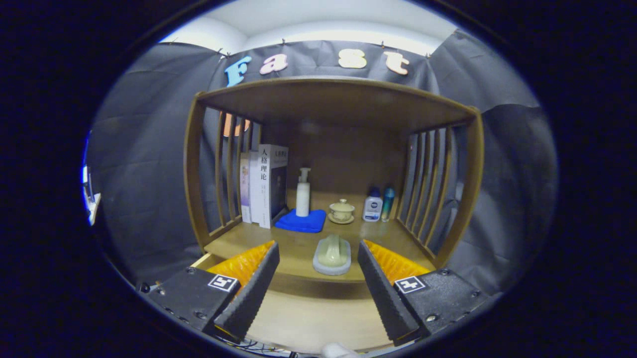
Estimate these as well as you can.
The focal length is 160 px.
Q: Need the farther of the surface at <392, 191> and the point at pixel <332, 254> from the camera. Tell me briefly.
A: The surface at <392, 191>.
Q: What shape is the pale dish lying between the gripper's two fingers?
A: Oval
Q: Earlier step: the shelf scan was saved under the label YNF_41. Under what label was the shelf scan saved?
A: YNF_41
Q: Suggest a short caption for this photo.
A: Gripper facing a wooden shelf
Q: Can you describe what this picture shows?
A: A fisheye view shows two black and orange gripper fingers reaching toward a wooden shelf with books, bottles, a blue cloth, a lidded cup and a pale dish, in front of dark fabric with letters hung above.
